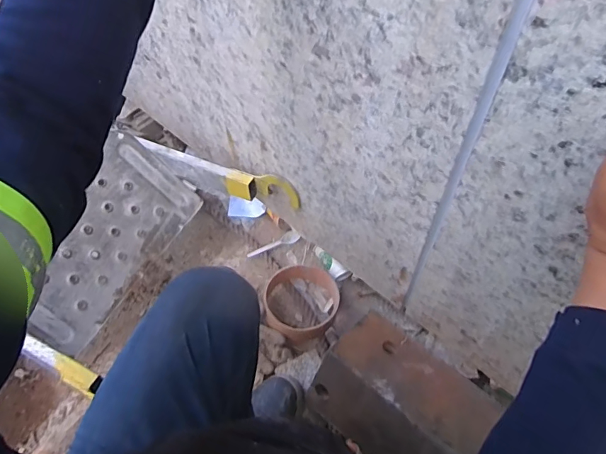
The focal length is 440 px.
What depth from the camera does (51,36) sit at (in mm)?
292

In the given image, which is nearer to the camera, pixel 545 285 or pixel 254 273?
pixel 545 285

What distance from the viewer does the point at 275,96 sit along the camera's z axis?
68.8 cm

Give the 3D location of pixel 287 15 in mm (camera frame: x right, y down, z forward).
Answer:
(-19, -256, 542)

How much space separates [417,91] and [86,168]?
1.103 ft

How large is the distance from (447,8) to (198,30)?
462mm

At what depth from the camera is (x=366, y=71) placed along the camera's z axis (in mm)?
512

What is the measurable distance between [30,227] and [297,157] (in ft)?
1.778

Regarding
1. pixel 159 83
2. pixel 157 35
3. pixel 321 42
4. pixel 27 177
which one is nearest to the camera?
pixel 27 177

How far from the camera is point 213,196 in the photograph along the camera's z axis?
1.190 metres

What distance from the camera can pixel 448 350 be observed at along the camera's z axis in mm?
833

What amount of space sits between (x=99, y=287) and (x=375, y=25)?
68.6 cm

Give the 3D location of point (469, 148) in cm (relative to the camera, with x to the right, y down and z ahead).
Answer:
(17.8, -8.4, 47.9)

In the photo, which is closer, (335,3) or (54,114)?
(54,114)

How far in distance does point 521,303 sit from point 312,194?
391mm

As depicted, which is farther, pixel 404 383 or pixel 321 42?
pixel 404 383

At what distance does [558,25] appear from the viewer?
1.110 feet

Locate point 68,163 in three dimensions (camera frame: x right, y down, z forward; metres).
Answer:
(-0.163, -0.044, 0.305)

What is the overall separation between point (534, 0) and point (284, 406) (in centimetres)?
70.6

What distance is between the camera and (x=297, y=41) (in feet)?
1.848

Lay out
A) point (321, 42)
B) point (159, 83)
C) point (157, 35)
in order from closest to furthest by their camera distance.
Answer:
1. point (321, 42)
2. point (157, 35)
3. point (159, 83)

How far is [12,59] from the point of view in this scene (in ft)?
0.926

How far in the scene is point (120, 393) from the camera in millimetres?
505
